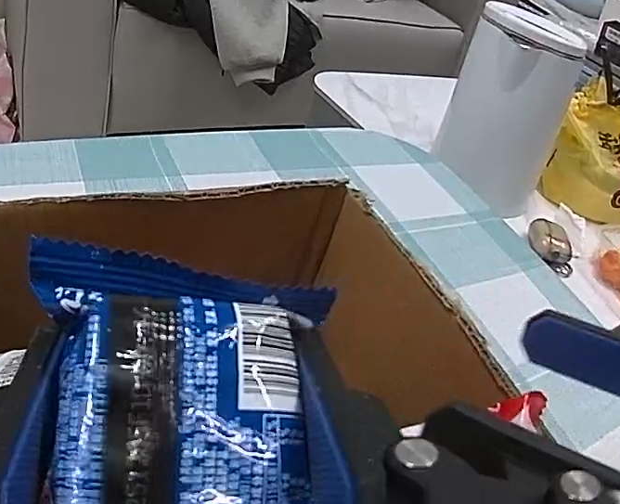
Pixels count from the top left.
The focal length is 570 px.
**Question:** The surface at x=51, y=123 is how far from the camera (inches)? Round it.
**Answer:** It's about 43 in away.

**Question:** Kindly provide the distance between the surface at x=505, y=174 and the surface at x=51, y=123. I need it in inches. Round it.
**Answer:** That's roughly 36 in.

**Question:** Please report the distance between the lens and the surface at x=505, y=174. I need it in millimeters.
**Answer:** Its depth is about 660 mm.

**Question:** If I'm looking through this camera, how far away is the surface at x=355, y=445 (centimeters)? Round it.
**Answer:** The surface at x=355, y=445 sits about 9 cm away.

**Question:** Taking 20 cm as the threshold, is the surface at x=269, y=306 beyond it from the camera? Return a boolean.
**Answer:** False

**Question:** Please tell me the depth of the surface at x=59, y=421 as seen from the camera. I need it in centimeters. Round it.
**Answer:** I'd say 9 cm.

